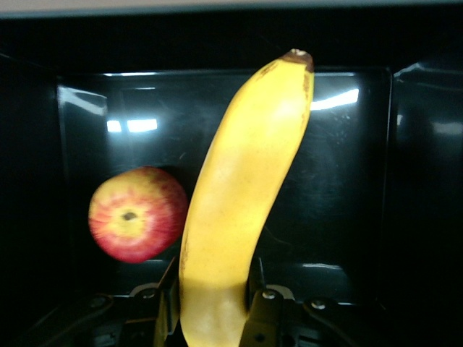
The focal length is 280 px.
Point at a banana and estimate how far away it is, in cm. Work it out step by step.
Location: (246, 187)
Edges: (196, 183), (271, 207)
Apparent size = √((271 − 196)² + (207 − 183)²) = 79 px
True size ≈ 3.4 cm
Depth = focal length × true size / apparent size = 280 × 3.4 / 79 = 12.1 cm
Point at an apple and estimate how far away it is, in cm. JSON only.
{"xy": [135, 214], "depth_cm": 19.9}
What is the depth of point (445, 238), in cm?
18.1
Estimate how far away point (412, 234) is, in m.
0.215
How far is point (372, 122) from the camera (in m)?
0.243
